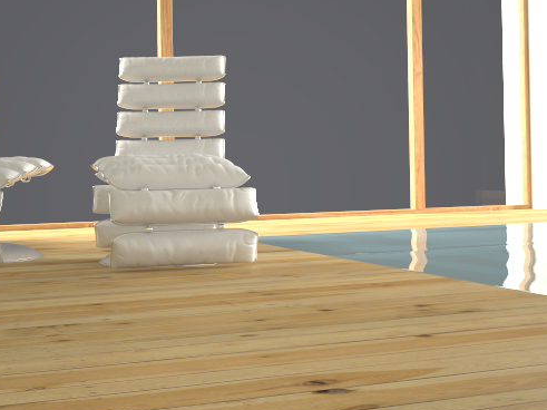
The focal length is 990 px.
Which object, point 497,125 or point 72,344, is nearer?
point 72,344

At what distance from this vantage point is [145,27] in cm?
622

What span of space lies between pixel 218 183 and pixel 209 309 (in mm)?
1163

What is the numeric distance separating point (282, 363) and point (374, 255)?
7.13 feet

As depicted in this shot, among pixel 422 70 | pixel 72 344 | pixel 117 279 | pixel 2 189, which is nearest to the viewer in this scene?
pixel 72 344

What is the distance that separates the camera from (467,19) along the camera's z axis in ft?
23.7

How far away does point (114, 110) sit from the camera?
616 centimetres

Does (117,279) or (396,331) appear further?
(117,279)

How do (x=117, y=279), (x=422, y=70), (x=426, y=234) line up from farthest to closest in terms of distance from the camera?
(x=422, y=70), (x=426, y=234), (x=117, y=279)

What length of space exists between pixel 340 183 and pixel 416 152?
0.64 m

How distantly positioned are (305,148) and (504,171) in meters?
1.65

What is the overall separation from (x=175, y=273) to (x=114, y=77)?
2837 millimetres

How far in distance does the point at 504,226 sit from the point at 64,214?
2.63 m

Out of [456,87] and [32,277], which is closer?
[32,277]

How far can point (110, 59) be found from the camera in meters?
6.14

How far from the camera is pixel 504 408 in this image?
165 cm

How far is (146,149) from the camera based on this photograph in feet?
16.6

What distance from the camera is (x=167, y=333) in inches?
93.1

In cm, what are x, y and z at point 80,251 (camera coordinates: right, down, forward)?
(-88, 21, 453)

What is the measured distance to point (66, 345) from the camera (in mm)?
2223

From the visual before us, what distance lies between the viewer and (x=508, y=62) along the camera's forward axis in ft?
24.3

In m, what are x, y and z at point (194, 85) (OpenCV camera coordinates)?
(-0.42, -0.63, 5.16)

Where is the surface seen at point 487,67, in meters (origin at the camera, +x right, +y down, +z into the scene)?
(1.58, -1.02, 7.32)
